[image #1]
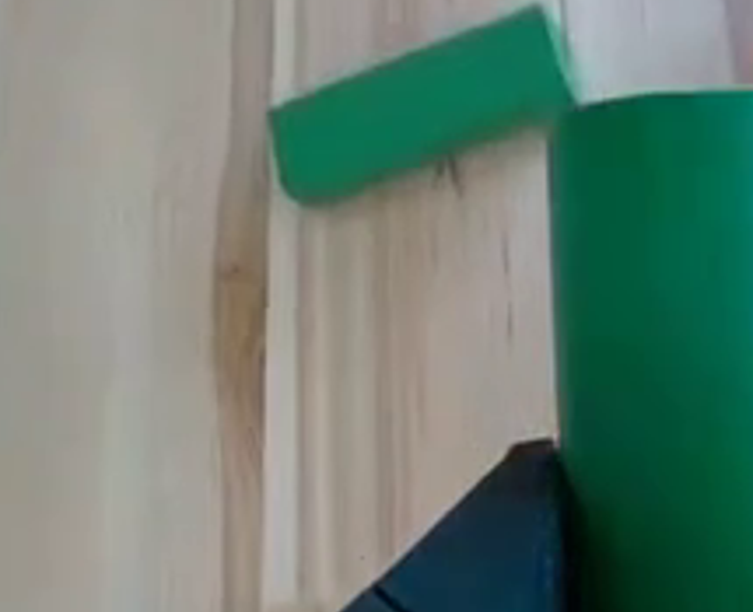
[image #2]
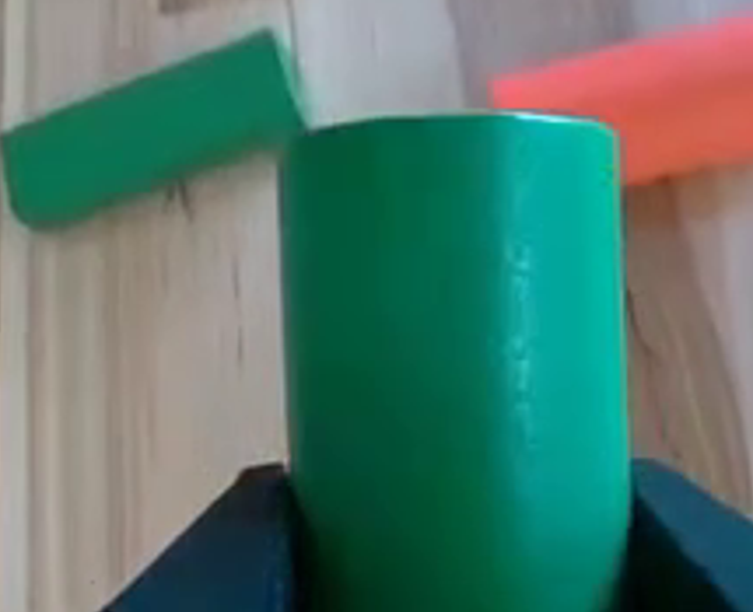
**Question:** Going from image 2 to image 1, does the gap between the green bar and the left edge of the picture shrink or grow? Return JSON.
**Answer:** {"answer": "grow"}

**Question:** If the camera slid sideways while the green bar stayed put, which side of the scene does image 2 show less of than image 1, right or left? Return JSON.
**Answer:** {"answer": "left"}

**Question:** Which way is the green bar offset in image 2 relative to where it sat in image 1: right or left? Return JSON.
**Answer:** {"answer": "left"}

